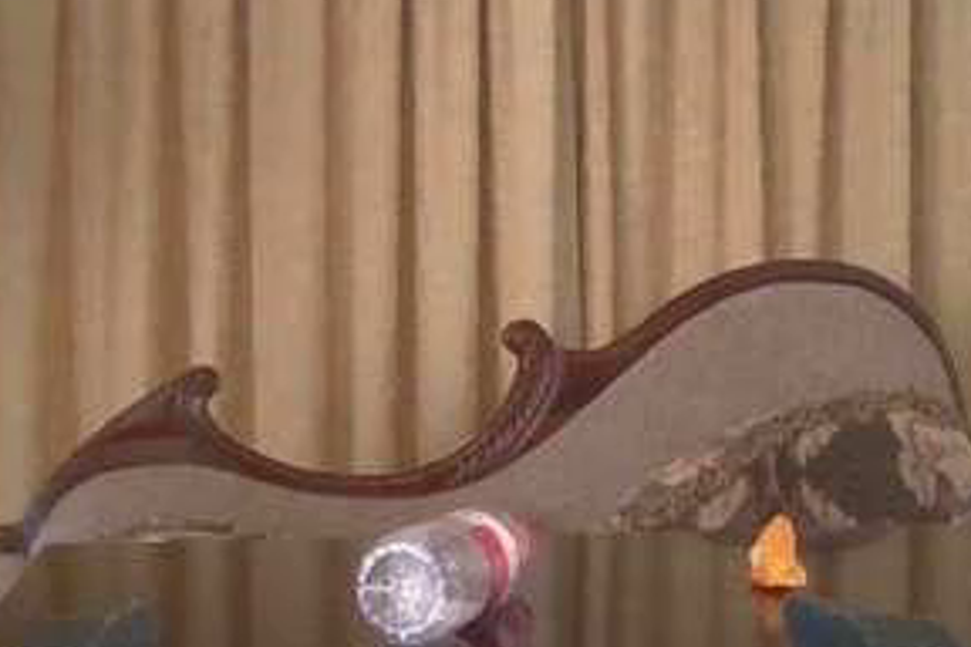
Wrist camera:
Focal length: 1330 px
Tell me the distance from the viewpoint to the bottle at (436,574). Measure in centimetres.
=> 72.3
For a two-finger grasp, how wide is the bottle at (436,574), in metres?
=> 0.061
